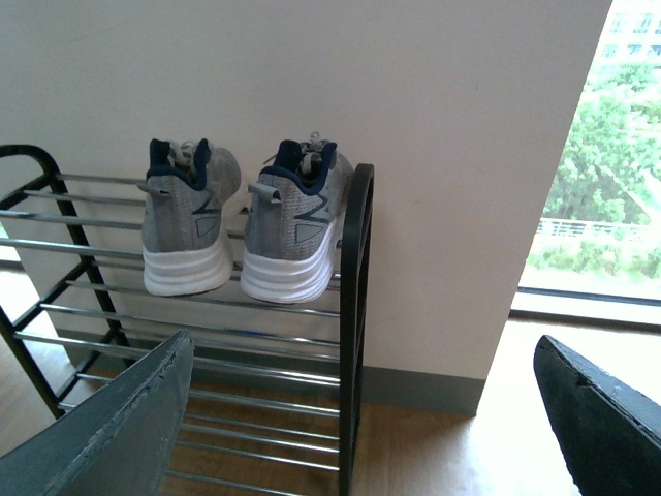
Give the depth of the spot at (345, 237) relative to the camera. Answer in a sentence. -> The depth of the spot at (345, 237) is 31.9 centimeters.
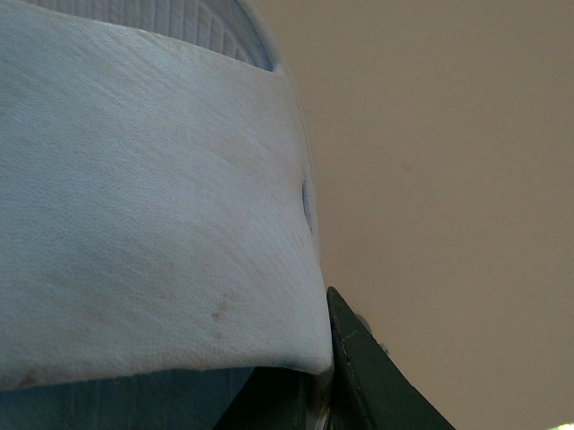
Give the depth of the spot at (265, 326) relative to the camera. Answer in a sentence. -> The depth of the spot at (265, 326) is 6.5 centimeters.
